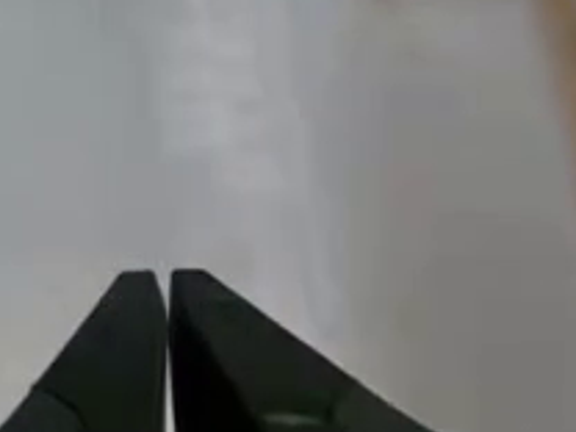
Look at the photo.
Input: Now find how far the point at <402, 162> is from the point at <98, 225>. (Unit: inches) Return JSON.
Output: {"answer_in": 6.3}
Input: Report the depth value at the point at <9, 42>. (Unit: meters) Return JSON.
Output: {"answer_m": 0.494}
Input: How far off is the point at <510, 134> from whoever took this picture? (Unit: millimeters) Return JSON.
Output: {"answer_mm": 509}
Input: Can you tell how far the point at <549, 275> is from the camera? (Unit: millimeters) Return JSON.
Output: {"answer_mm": 474}
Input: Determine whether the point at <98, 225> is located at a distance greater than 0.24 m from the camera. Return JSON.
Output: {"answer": true}
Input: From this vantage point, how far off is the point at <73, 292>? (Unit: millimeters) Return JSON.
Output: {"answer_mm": 430}
